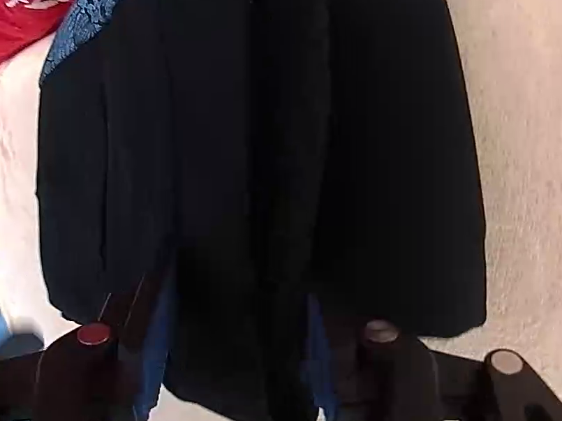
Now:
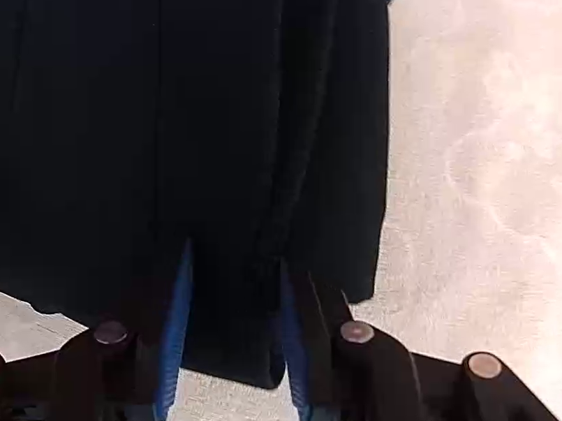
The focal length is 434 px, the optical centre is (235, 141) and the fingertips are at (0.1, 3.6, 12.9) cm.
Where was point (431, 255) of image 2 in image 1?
out of view
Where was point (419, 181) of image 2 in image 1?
[538, 167]
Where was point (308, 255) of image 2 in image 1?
[397, 278]
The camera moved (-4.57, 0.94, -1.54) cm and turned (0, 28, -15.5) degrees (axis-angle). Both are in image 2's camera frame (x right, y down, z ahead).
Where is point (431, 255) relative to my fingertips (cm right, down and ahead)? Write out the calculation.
Match in image 1: out of view, so can't triangulate
Depth ≈ 15.1 cm
Right of the camera ≈ 7.6 cm
Down from the camera ≈ 4.4 cm
From the fingertips = (right, down, depth) - fingertips = (7.6, 4.4, 15.1) - (0.1, 3.6, 12.9) = (7.5, 0.8, 2.2) cm
Between the fingers? no
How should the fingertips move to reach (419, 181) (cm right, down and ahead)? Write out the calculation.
Match in image 1: (538, 167)
Lens distortion: too large to triangulate
Depth ≈ 15.8 cm
Right of the camera ≈ 7.2 cm
Down from the camera ≈ 1.6 cm
From the fingertips = (right, down, depth) - fingertips = (7.2, 1.6, 15.8) - (0.1, 3.6, 12.9) = (7.1, -2.0, 2.9) cm
Between the fingers? no
